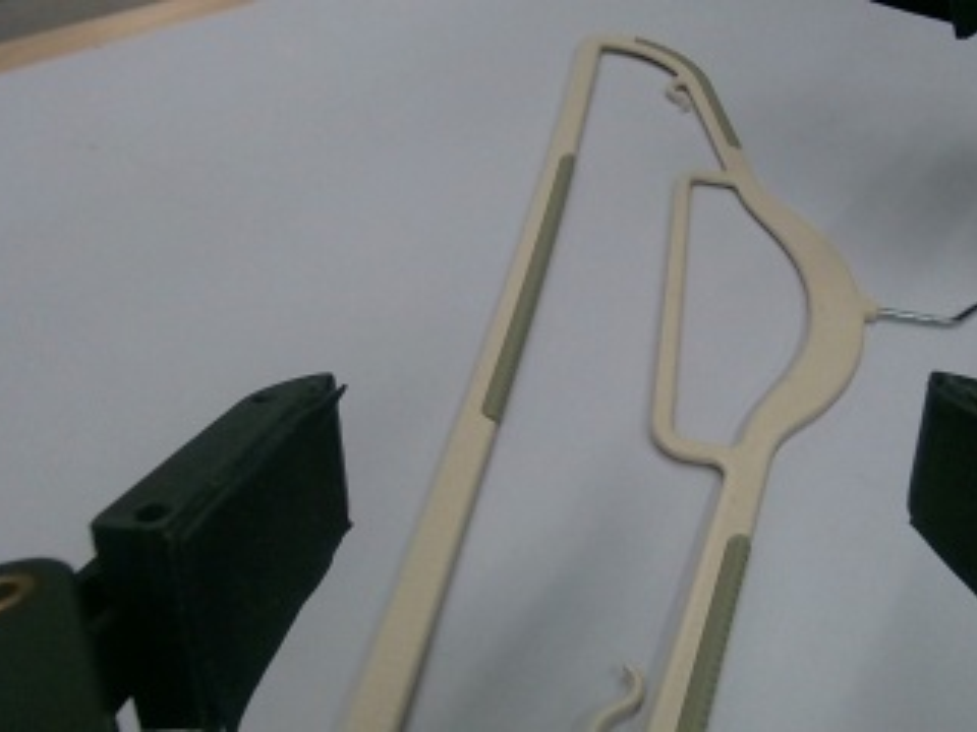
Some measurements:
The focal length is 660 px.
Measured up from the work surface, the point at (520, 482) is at 0 mm.
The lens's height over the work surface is 156 mm.
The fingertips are 69 mm off the work surface.
